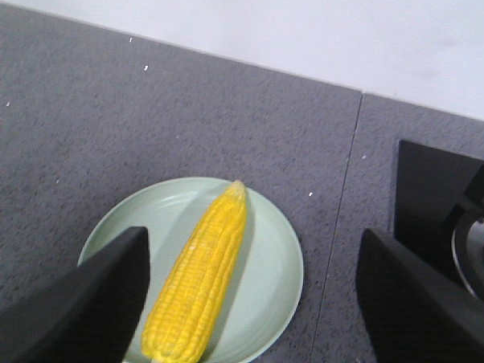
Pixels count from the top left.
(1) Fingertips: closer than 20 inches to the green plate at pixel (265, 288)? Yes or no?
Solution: yes
